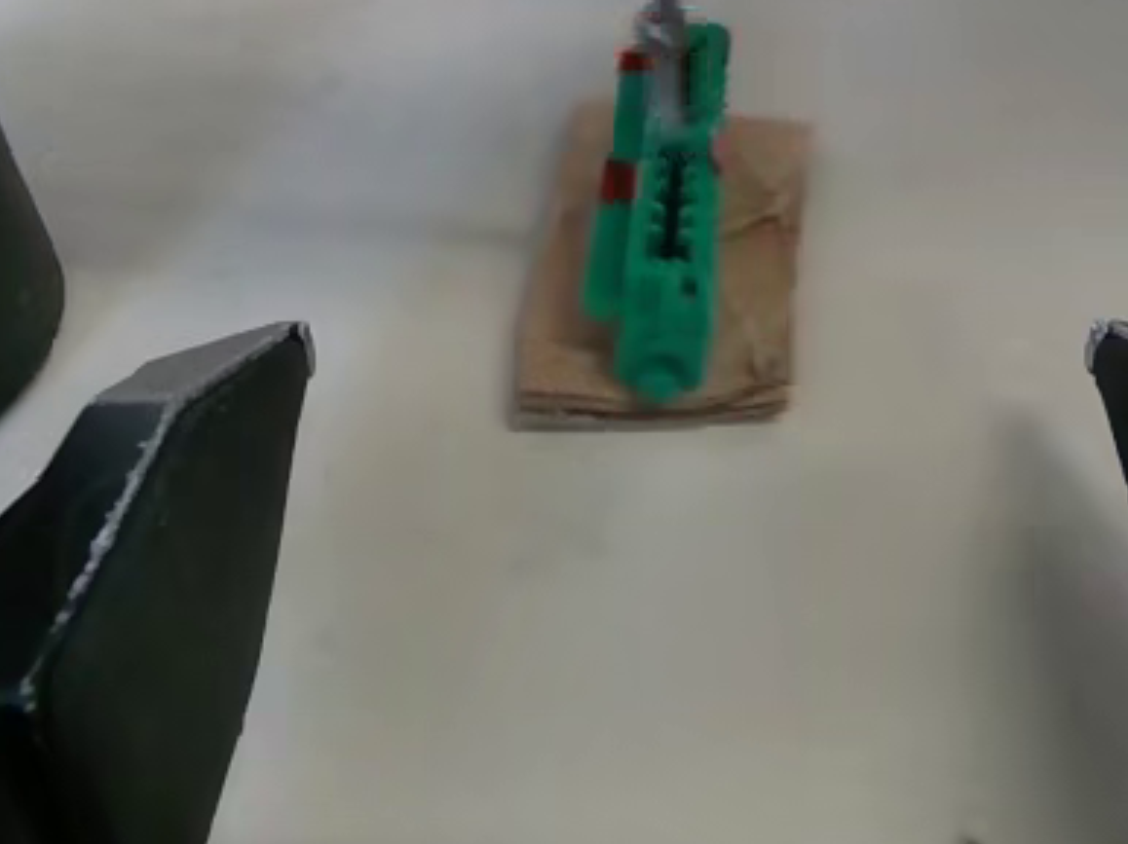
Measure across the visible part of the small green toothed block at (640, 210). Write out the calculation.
True size ≈ 1.3 cm
Endpoints: (598, 208), (717, 214)
Apparent size = √((717 - 598)² + (214 - 208)²) = 119 px
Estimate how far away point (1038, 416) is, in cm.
11.1
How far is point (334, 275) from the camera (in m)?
0.12
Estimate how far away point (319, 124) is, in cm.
13.9
